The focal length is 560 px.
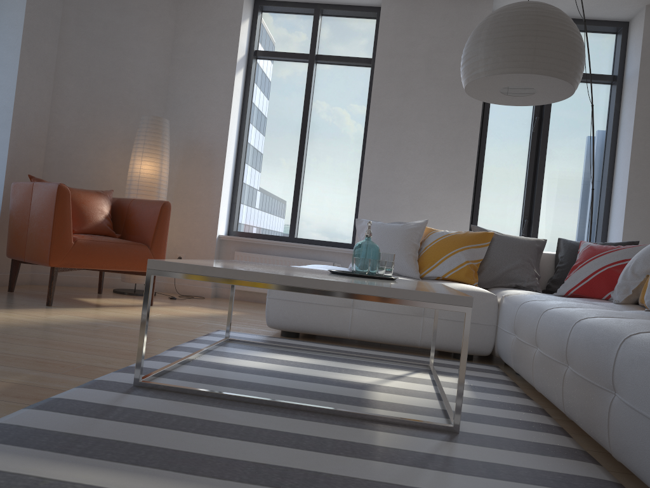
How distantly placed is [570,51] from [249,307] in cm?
319

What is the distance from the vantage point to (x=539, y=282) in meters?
4.00

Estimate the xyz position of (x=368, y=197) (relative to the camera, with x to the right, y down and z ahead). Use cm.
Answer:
(40, -42, 514)

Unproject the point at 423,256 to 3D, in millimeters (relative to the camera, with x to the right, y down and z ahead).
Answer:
(689, 86, 3927)

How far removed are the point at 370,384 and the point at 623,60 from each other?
178 inches

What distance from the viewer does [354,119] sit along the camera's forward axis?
5650mm

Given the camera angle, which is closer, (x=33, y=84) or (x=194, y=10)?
(x=33, y=84)

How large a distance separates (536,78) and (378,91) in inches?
104

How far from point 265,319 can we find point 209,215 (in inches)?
60.9

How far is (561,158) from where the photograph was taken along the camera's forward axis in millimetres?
5411

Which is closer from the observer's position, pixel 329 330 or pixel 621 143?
pixel 329 330

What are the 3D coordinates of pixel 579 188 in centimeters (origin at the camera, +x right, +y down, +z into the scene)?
(243, -53, 539)

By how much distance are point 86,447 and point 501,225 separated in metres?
4.75

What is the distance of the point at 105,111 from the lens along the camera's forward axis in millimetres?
5047

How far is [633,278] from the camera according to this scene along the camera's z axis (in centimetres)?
294

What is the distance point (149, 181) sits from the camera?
4.80 meters

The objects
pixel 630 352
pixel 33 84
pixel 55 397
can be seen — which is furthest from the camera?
pixel 33 84

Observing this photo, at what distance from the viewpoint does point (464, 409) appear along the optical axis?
2.09 meters

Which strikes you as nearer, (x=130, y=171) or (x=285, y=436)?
(x=285, y=436)

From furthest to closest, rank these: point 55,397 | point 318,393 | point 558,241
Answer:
point 558,241
point 318,393
point 55,397

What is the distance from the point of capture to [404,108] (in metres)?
5.13

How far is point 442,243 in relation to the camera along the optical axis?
3.91 metres

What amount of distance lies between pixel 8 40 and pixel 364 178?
3072 mm
